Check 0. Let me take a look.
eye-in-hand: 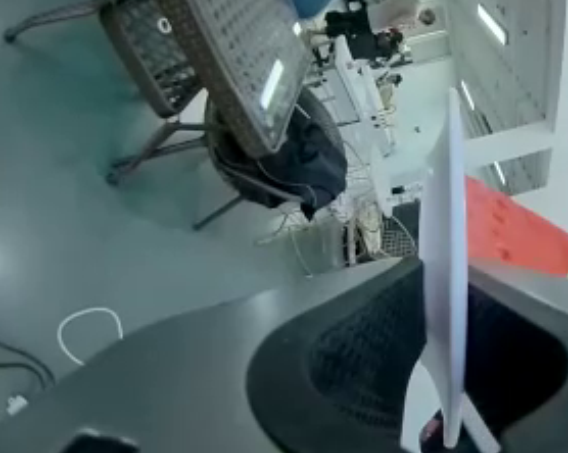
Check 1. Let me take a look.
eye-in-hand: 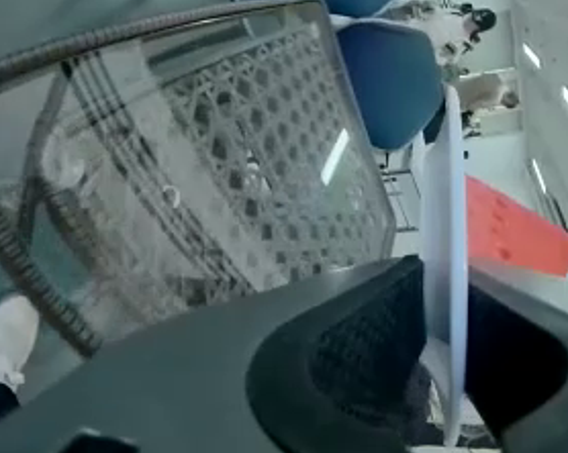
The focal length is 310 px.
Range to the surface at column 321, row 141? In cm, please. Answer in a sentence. The surface at column 321, row 141 has a depth from the camera of 53 centimeters.
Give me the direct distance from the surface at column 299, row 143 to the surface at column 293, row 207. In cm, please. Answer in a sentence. Between the surface at column 299, row 143 and the surface at column 293, row 207, the distance is 10 centimeters.
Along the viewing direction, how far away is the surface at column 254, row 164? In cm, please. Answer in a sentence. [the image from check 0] The surface at column 254, row 164 lies at roughly 111 centimeters from the camera.
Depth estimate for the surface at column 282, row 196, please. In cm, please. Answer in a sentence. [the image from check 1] Along the camera's viewing axis, the surface at column 282, row 196 is 44 centimeters out.
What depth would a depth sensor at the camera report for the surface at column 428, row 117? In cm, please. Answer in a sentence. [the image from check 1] The surface at column 428, row 117 is at a depth of 87 centimeters.
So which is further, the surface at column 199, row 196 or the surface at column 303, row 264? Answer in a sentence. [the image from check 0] Of the surface at column 199, row 196 and the surface at column 303, row 264, the one with the larger depth is the surface at column 303, row 264.
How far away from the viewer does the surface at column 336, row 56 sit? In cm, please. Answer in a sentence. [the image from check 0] In camera coordinates, the surface at column 336, row 56 has a depth of 212 centimeters.
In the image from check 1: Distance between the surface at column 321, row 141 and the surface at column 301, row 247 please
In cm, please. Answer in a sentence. The real-world distance between the surface at column 321, row 141 and the surface at column 301, row 247 is approximately 19 centimeters.
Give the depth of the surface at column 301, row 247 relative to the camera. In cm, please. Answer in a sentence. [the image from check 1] Seen from the camera, the surface at column 301, row 247 lies at a depth of 47 centimeters.
